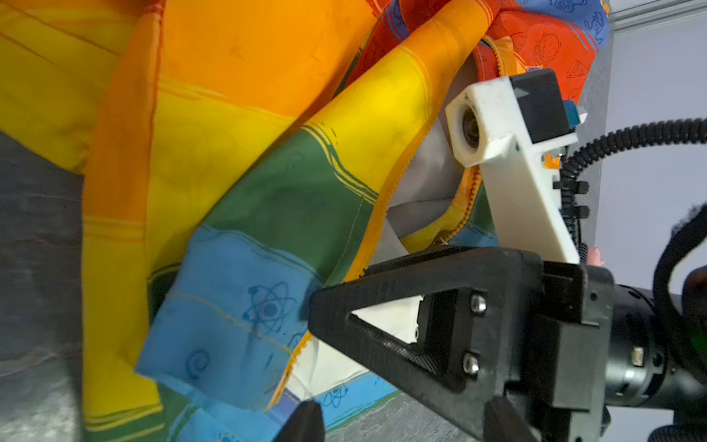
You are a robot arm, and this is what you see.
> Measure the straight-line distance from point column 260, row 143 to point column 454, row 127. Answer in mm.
85
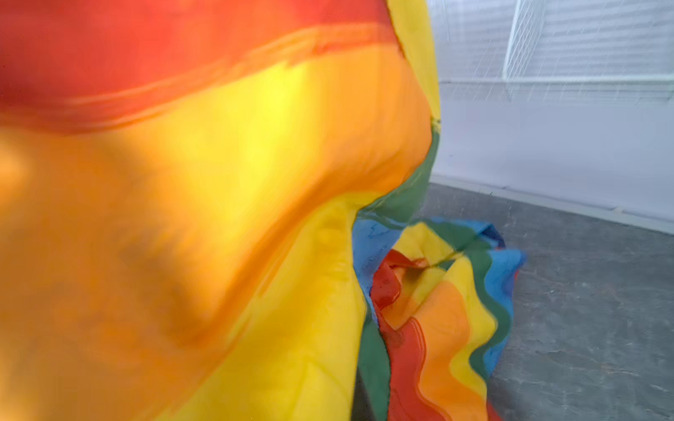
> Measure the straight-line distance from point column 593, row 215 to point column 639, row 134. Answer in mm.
142
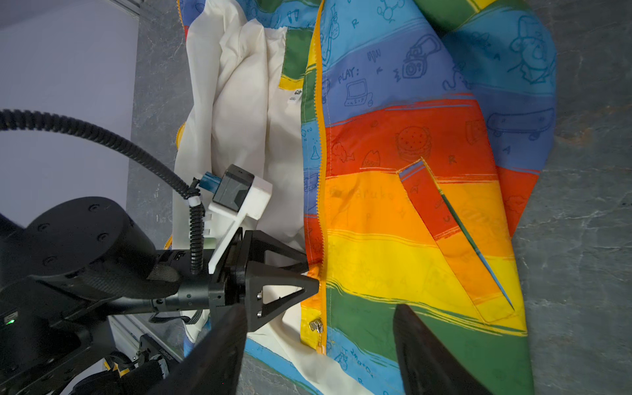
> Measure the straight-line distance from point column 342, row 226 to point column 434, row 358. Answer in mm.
149
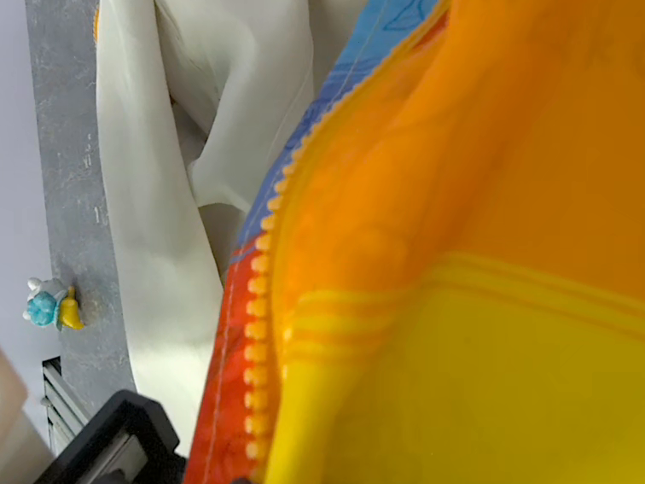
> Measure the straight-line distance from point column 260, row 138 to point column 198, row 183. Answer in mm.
41
